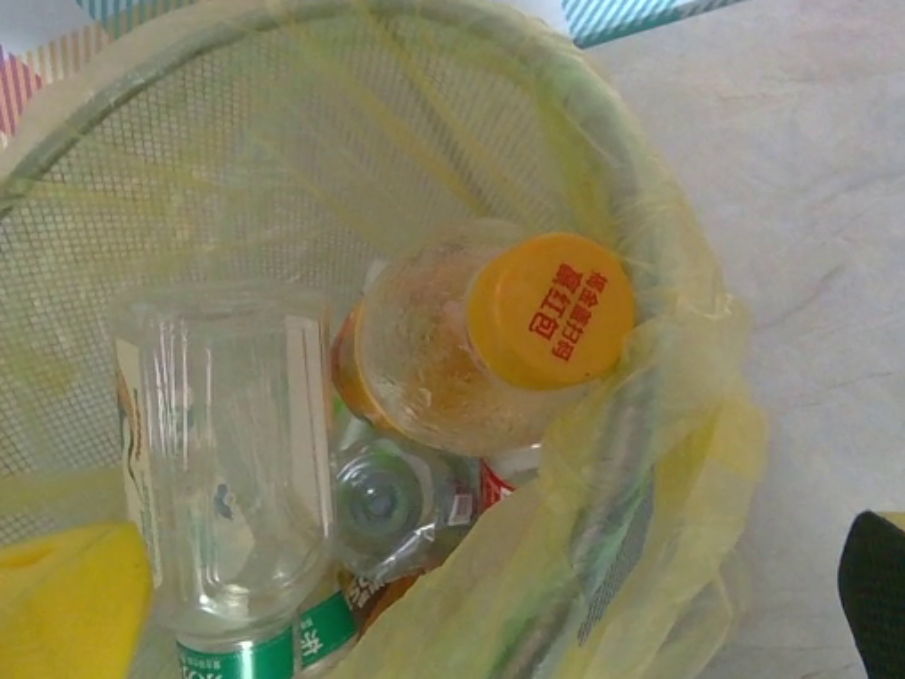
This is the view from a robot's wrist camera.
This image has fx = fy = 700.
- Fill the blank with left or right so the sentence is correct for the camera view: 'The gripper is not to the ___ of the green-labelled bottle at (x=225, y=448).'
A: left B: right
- A: left
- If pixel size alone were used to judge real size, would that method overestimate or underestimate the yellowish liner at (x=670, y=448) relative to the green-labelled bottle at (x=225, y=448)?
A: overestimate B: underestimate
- A: overestimate
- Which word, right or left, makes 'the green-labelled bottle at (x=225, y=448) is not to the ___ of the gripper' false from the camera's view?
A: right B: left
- B: left
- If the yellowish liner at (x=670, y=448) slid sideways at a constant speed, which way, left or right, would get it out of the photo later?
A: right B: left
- B: left
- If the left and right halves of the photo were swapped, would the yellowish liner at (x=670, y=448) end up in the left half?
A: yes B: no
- A: yes
